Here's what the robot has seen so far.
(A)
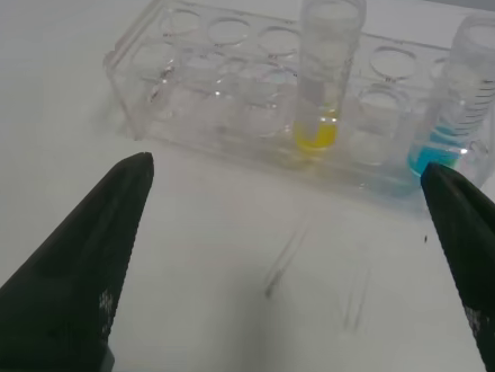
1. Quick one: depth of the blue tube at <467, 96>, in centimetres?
17.3 centimeters.
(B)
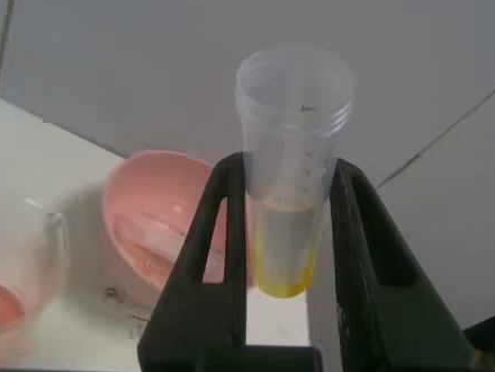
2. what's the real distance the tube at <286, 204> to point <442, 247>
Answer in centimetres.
44.9 centimeters.
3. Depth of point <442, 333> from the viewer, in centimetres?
6.8 centimeters.
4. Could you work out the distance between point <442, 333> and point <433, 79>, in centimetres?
32.2 centimeters.
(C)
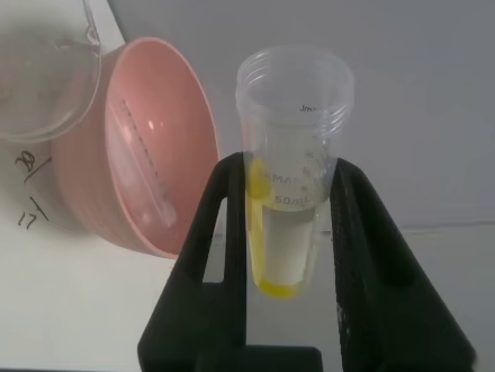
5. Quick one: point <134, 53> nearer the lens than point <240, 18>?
Yes.
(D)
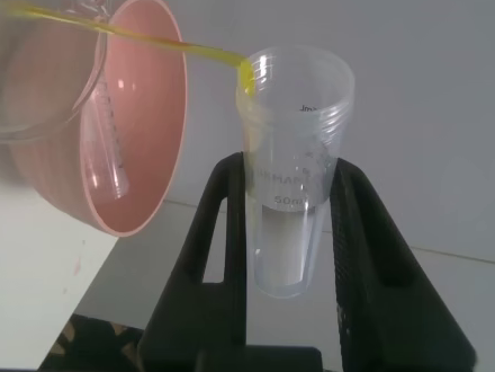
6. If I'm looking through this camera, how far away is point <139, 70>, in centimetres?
27.0 centimeters.
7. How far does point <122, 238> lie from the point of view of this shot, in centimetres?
51.3 centimeters.
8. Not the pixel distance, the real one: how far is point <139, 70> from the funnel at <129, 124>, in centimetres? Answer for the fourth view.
4.3 centimeters.
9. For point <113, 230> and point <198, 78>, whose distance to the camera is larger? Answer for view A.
Point <198, 78>.
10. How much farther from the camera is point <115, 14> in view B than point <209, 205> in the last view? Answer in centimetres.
20.4 centimeters.
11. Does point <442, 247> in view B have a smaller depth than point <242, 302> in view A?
No.
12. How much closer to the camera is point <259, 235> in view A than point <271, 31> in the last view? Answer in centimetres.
5.4 centimeters.
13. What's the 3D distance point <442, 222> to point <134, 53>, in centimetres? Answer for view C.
34.3 centimeters.
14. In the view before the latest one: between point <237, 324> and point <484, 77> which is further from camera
Point <484, 77>.
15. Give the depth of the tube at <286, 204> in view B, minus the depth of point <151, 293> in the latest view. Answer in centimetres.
-47.4 centimeters.
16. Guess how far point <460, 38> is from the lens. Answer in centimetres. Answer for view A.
16.2 centimeters.
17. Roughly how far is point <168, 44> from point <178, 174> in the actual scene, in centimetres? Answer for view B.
11.6 centimeters.
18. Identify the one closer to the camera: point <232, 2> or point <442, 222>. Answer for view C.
Point <232, 2>.
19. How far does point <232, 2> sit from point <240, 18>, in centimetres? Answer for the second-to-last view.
1.3 centimeters.
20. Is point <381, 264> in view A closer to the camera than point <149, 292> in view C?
Yes.
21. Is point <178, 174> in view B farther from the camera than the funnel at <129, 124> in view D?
Yes.
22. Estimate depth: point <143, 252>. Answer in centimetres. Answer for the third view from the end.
32.2 centimeters.
